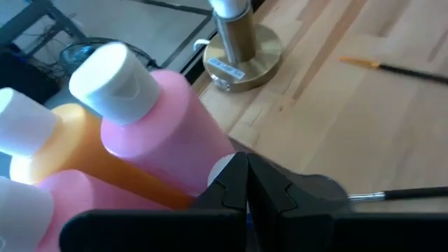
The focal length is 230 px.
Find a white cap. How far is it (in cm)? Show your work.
Location: (114, 85)
Edge pixels: (94, 110), (139, 61)
Size in pixels = √((139 - 94)² + (110 - 61)²) = 67 px
True size ≈ 2.6 cm
Depth = focal length · true size / size in pixels = 230 · 2.6 / 67 = 8.9 cm
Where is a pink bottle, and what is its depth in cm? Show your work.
Location: (162, 134)
Edge pixels: (127, 161), (175, 73)
Size in pixels = √((175 - 127)² + (161 - 73)²) = 100 px
True size ≈ 4.6 cm
Depth = focal length · true size / size in pixels = 230 · 4.6 / 100 = 10.6 cm
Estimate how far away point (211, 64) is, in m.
0.28
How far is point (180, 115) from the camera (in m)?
0.10
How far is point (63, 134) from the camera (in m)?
0.11
